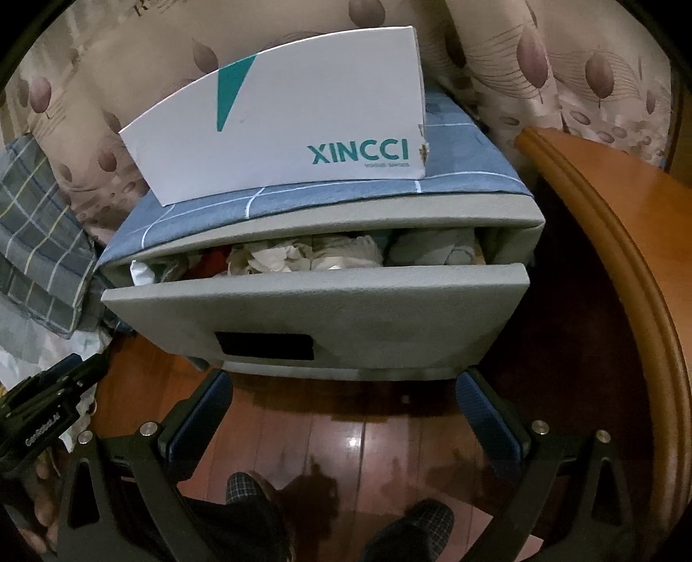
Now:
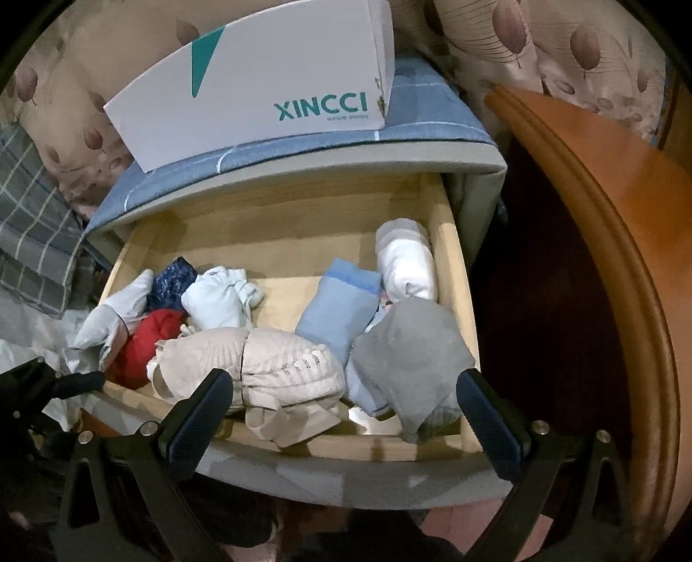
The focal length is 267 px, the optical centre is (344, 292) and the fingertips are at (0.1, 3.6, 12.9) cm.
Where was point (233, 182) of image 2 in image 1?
[265, 230]
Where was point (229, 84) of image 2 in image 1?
[259, 121]
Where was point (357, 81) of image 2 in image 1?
[398, 127]
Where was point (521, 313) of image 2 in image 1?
[548, 354]
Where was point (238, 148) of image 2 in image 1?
[268, 190]
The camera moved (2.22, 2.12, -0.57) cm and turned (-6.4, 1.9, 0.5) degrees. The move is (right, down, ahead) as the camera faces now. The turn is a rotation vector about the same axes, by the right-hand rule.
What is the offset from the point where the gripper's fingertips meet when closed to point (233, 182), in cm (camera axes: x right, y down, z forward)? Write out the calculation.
In image 1: (265, 230)
Lens distortion: too large to triangulate
Depth by eye ≈ 18.1 cm
Right of the camera ≈ -8.6 cm
Down from the camera ≈ -8.6 cm
Offset = (right, down, depth) - fingertips = (-8.6, -8.6, 18.1) - (0.1, 3.6, 12.9) = (-8.7, -12.2, 5.2) cm
Between the fingers? no
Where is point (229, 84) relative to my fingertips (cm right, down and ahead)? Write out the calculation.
In image 1: (259, 121)
Lens distortion: too large to triangulate
Depth by eye ≈ 14.6 cm
Right of the camera ≈ -9.0 cm
Down from the camera ≈ -16.3 cm
Offset = (right, down, depth) - fingertips = (-9.0, -16.3, 14.6) - (0.1, 3.6, 12.9) = (-9.1, -19.9, 1.7) cm
Between the fingers? no
